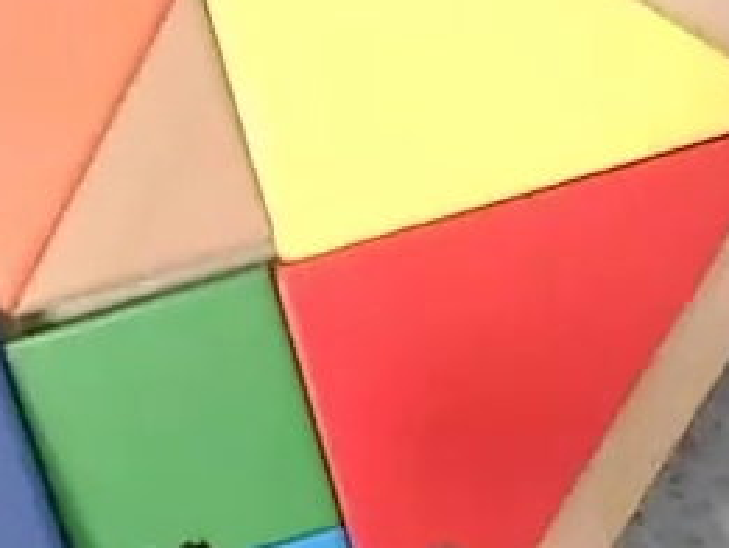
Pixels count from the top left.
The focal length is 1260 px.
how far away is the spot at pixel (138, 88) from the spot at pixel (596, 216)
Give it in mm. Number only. 60
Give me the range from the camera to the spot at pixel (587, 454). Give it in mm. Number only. 170
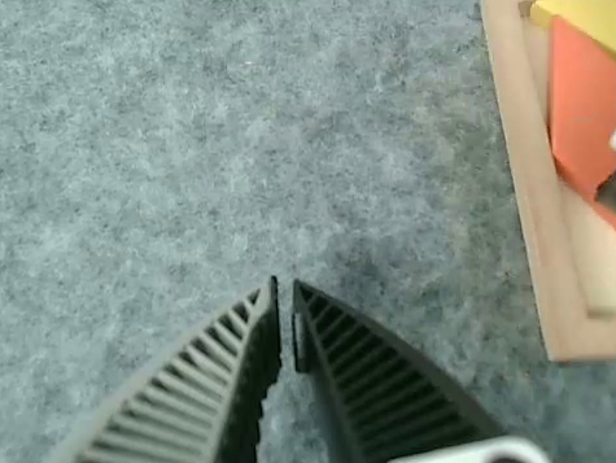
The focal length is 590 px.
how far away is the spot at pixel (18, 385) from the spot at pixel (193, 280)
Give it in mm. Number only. 54
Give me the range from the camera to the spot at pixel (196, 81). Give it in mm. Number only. 186
